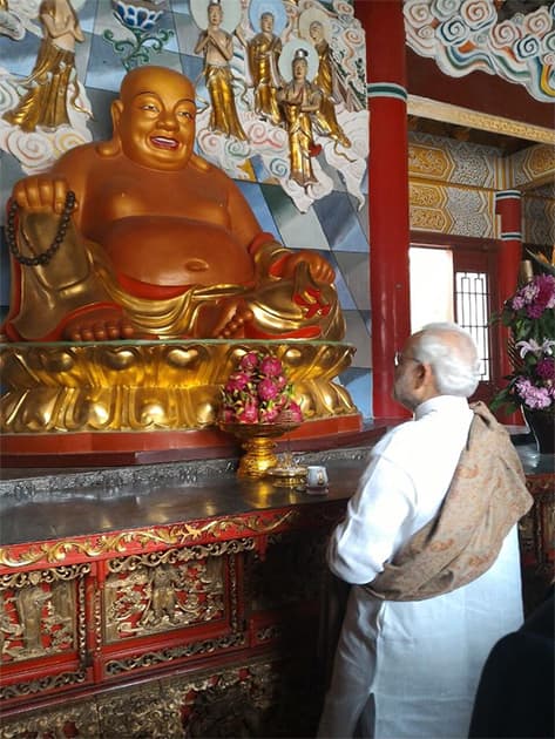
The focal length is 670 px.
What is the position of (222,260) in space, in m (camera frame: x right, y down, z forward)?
(-0.26, -0.51, 3.11)

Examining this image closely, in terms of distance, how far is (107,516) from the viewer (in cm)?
176

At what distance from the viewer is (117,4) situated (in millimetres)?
3580

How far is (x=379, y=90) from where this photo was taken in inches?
164

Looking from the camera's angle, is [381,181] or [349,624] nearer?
[349,624]

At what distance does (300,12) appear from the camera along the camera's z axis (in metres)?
4.08

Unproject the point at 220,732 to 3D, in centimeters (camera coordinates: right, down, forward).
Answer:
(-14, 90, 165)

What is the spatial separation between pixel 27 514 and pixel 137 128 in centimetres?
214

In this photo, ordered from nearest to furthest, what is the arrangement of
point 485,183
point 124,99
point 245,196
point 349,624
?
point 349,624
point 124,99
point 245,196
point 485,183

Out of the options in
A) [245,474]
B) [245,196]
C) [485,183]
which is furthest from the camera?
[485,183]

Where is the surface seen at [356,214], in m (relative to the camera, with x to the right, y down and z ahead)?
(0.49, -0.98, 4.19)

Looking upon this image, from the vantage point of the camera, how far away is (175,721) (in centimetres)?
163

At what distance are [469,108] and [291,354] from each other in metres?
3.00

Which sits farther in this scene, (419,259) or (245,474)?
(419,259)

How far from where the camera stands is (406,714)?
134cm

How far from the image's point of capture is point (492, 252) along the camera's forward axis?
730 cm

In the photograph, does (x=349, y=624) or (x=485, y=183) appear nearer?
(x=349, y=624)

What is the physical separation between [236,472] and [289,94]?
250 cm

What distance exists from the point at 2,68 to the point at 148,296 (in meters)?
1.46

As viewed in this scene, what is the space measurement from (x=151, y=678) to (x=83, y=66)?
10.2 feet

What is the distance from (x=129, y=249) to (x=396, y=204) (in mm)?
1910

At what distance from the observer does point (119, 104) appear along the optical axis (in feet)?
10.8

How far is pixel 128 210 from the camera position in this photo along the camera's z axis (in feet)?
10.4
